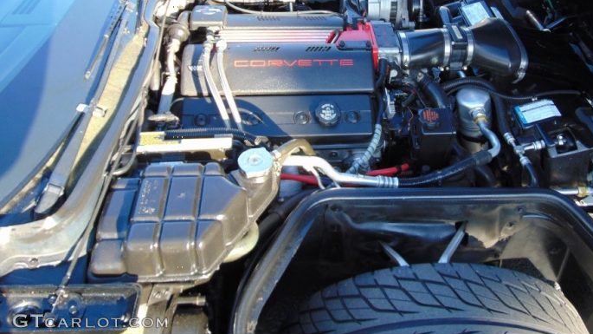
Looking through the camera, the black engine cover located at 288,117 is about 1973 mm away.
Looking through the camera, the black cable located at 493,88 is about 2162 mm away.
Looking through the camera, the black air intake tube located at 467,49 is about 2147 mm away.
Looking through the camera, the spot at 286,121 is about 1965 mm away.
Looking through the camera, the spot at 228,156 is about 1774 mm away.
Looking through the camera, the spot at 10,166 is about 1562 mm away.
